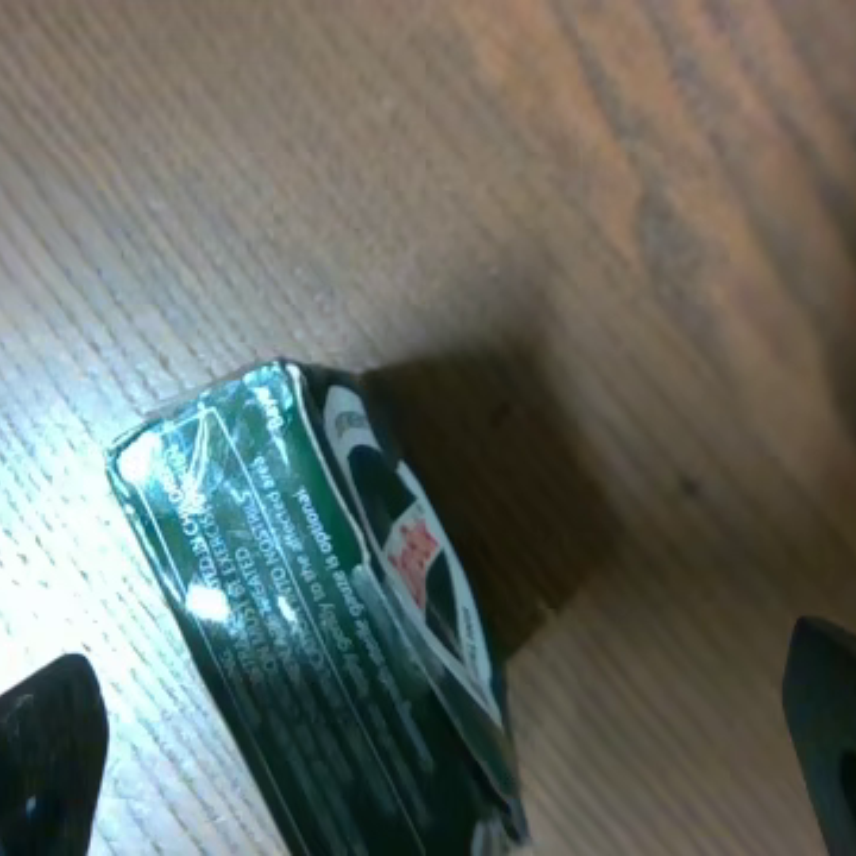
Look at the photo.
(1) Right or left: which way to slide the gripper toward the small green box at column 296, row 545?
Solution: left
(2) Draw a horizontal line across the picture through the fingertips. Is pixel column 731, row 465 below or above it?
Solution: above
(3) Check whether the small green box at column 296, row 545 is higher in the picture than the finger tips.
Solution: yes
